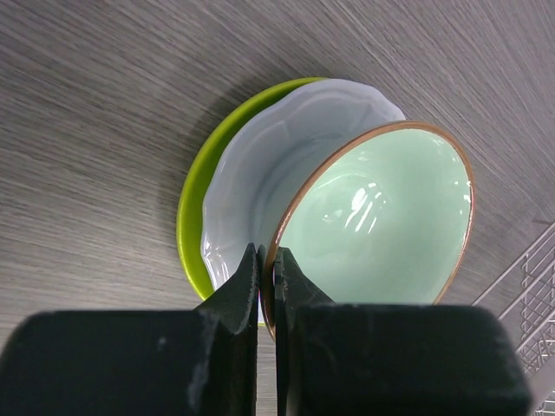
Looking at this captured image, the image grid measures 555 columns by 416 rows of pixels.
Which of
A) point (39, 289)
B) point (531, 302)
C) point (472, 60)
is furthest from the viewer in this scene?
point (531, 302)

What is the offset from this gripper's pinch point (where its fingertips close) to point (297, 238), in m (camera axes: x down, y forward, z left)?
(-0.002, 0.039, -0.014)

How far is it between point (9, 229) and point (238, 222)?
99 mm

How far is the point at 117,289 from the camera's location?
0.18 meters

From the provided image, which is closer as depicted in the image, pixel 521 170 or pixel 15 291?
pixel 15 291

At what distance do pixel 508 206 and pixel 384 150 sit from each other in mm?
257

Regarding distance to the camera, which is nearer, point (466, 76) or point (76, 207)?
point (76, 207)

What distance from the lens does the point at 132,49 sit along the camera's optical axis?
142 millimetres

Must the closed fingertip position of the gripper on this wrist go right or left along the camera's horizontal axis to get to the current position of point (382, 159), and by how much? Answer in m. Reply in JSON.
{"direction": "right", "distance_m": 0.057}

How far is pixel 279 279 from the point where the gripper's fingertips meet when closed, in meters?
0.05

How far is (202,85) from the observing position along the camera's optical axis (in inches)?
6.32

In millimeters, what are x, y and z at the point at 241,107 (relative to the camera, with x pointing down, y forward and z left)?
(-46, 155, 17)

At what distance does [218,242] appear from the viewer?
0.17 meters

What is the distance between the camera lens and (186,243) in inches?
6.50

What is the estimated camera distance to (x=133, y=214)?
0.546 ft

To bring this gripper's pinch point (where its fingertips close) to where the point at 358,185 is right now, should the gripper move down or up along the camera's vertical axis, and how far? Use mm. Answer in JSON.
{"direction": "up", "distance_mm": 32}

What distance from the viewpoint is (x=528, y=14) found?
0.837 ft

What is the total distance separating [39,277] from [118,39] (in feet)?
0.37

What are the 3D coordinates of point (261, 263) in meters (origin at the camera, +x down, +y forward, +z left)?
(0.020, 0.130, 0.006)

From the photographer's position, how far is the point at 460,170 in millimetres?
168

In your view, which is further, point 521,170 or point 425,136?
point 521,170

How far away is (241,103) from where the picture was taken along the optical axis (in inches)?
6.80

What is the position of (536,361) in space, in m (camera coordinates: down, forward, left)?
(0.271, 0.601, -0.460)

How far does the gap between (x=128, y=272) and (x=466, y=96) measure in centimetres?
26.1

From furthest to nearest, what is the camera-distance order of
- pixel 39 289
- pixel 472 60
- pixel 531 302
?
pixel 531 302 > pixel 472 60 > pixel 39 289

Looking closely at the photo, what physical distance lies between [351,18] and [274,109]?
78 mm

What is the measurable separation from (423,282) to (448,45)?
0.523ft
